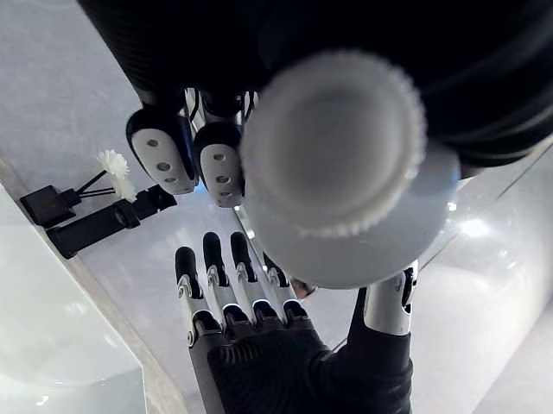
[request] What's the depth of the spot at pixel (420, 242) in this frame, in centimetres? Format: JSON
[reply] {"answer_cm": 7.0}
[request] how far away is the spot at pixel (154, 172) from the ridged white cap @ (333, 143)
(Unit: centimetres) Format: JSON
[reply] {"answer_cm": 8.3}
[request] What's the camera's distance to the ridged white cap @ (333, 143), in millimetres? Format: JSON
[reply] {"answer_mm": 57}
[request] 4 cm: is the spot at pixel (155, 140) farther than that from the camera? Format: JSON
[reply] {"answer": true}
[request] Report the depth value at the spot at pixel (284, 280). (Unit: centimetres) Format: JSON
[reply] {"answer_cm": 19.0}
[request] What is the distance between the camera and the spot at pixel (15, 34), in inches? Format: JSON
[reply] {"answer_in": 15.0}
